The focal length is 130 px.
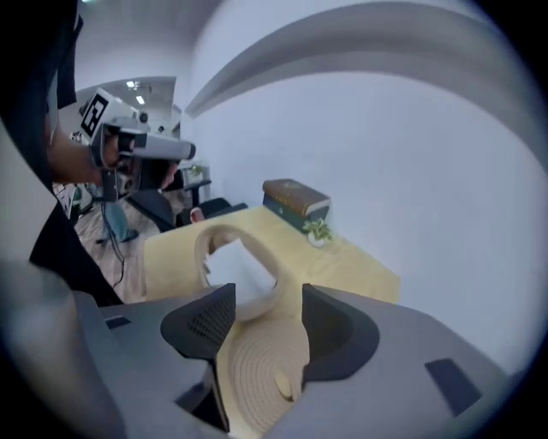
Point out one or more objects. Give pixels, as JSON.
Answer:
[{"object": "lid", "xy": [256, 368]}]

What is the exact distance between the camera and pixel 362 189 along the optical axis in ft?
1.26

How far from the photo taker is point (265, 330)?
20.0 cm

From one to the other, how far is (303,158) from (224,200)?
2.719 feet

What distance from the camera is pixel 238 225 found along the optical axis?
0.44 metres

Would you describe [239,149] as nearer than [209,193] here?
Yes

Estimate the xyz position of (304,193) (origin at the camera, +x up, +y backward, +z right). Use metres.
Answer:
(0.099, -0.462, 0.111)

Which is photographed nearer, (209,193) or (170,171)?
(170,171)

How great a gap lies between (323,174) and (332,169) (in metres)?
0.04

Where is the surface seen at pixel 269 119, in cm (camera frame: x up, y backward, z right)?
(52.3, -57.6, -2.4)

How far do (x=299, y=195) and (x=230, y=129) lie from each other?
0.85 m

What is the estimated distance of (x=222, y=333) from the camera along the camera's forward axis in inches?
3.10

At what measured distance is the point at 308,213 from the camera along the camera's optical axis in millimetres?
404

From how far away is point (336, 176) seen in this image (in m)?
0.44

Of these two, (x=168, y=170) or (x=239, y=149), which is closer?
(x=168, y=170)

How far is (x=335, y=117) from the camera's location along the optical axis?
1.197 feet

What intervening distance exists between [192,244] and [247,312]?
0.875 feet

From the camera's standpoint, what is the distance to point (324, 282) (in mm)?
304
